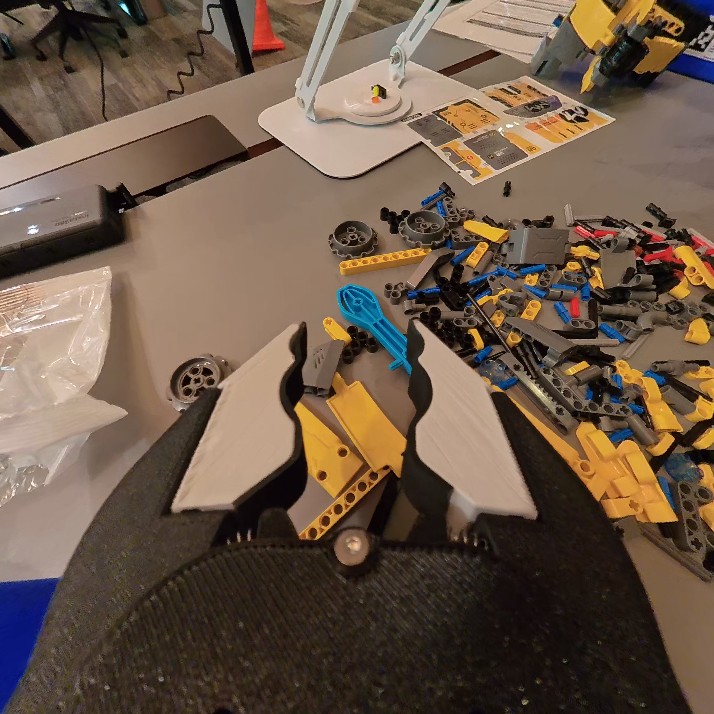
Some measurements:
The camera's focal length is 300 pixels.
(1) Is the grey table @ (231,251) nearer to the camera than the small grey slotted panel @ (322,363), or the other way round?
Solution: the small grey slotted panel
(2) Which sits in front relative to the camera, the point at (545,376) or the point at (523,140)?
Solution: the point at (545,376)
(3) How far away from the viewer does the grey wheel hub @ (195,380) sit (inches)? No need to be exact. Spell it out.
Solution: seven inches
